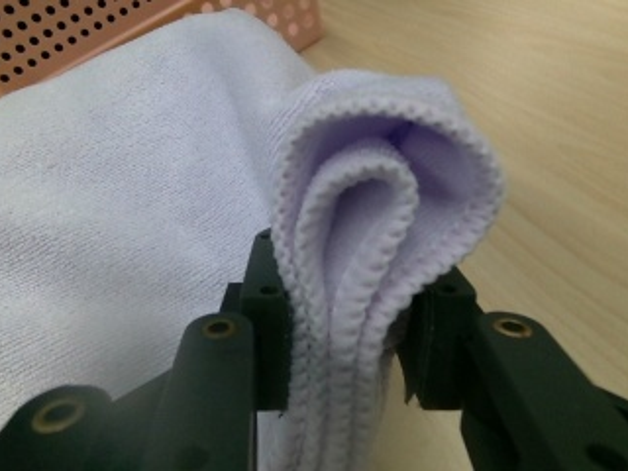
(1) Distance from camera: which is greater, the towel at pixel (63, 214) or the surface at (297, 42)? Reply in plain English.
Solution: Of the towel at pixel (63, 214) and the surface at (297, 42), the camera is farther from the surface at (297, 42).
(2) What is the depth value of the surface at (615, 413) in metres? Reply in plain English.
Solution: Relative to the camera, the surface at (615, 413) sits at a depth of 0.053 metres.
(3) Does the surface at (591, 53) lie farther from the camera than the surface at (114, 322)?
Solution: Yes
